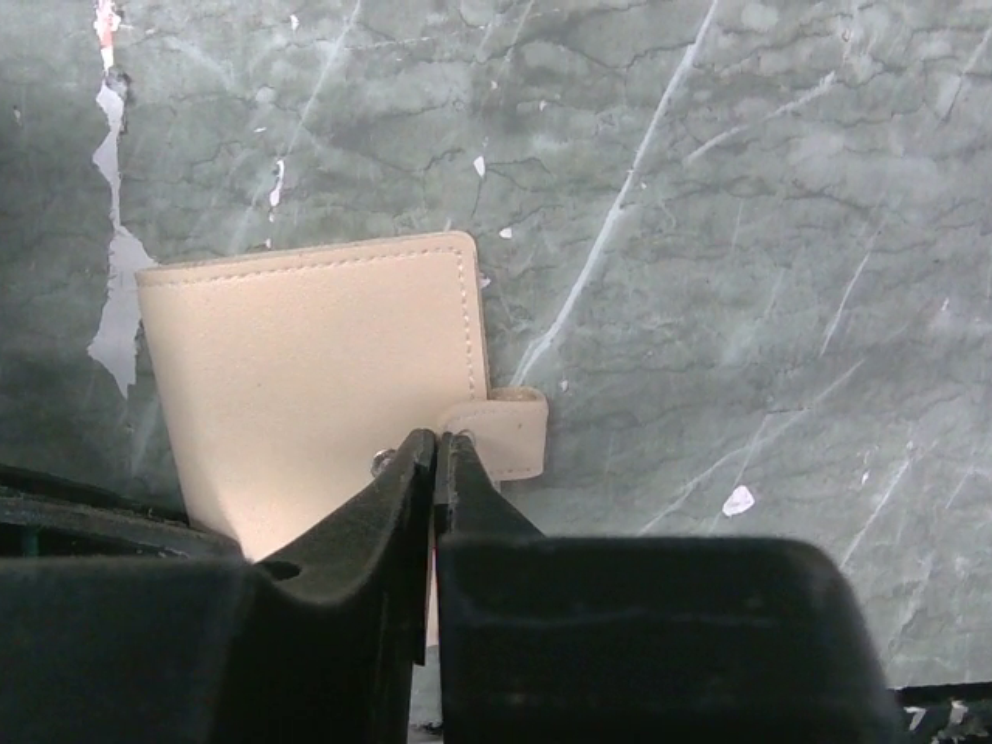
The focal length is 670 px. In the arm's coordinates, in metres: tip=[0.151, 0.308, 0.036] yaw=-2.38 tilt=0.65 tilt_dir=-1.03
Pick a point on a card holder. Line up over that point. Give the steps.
Card holder: pixel (320, 341)
Spot straight below the gripper: (427, 412)
Offset right in the image ≈ -0.025 m
Offset up in the image ≈ 0.024 m
Image right, in the arm's axes = (cos(yaw), sin(yaw)) = (cos(-2.38), sin(-2.38)) = (-0.724, -0.690)
Image up, in the arm's axes = (-sin(yaw), cos(yaw)) = (0.690, -0.724)
Move = offset right × image right + offset up × image up = -0.025 × (-0.724, -0.690) + 0.024 × (0.690, -0.724) = (0.035, 0.000) m
Target = tip + move = (0.151, 0.308) + (0.035, 0.000) = (0.186, 0.308) m
Length of the move = √(0.035² + 0.000²) = 0.035 m
Lined up before moving (within 0.02 m)? 0.035 ≥ 0.02, so no
